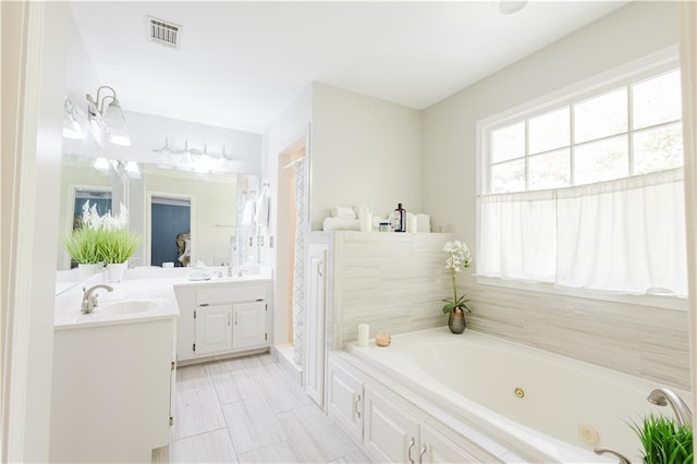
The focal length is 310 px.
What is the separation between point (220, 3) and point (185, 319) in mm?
2703

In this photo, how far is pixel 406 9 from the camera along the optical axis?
1.79 meters

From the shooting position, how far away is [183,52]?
2215 mm

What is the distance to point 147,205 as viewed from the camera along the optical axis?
332 cm

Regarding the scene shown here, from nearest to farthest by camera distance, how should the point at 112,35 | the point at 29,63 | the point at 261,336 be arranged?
1. the point at 29,63
2. the point at 112,35
3. the point at 261,336

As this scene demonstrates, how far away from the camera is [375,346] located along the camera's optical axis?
2.22 meters

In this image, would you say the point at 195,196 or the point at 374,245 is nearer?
the point at 374,245

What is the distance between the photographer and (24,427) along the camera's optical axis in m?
0.56

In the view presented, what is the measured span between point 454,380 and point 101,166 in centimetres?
327

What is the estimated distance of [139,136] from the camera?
3.30 metres

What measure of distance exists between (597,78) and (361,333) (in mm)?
2211

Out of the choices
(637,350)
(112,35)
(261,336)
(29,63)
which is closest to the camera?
(29,63)

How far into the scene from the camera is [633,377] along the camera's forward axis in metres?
1.67

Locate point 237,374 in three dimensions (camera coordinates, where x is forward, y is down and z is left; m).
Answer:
(2.98, 1.38, 1.07)

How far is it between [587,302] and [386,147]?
1.97 m

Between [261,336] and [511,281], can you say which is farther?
[261,336]

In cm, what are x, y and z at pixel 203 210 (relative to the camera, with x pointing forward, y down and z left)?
(364, -25, 172)

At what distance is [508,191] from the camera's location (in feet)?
7.82

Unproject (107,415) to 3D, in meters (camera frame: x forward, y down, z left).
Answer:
(1.67, 1.00, 1.31)

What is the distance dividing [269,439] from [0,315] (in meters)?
2.01

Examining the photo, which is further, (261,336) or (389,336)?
(261,336)

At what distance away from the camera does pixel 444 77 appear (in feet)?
8.31

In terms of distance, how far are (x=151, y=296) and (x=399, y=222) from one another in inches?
80.4
